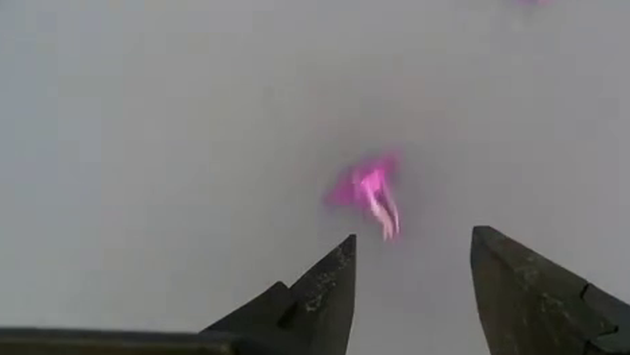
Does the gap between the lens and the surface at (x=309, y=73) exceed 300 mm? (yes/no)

No.

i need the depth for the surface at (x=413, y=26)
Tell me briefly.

Relative to the camera, the surface at (x=413, y=26) sits at a depth of 125 mm.

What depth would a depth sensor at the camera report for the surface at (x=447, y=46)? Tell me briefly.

The surface at (x=447, y=46) appears at a camera distance of 124 mm.

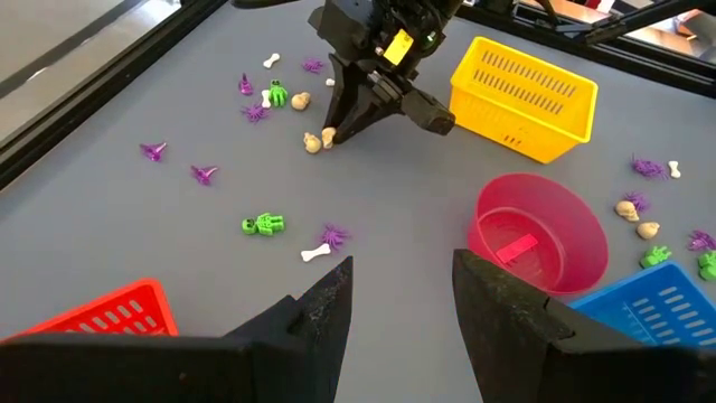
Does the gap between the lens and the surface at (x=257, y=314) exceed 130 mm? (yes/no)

Yes.

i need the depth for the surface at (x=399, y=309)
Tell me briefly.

Relative to the camera, the surface at (x=399, y=309) sits at a depth of 300 mm.

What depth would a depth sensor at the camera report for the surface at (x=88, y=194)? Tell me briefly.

The surface at (x=88, y=194) appears at a camera distance of 316 mm.

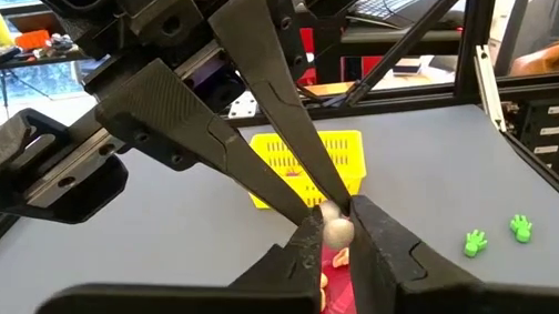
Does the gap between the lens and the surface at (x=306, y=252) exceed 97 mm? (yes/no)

No.

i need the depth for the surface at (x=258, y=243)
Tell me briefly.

Relative to the camera, the surface at (x=258, y=243) sits at a depth of 429 mm.

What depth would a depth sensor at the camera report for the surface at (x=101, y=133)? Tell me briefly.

The surface at (x=101, y=133) appears at a camera distance of 134 mm.

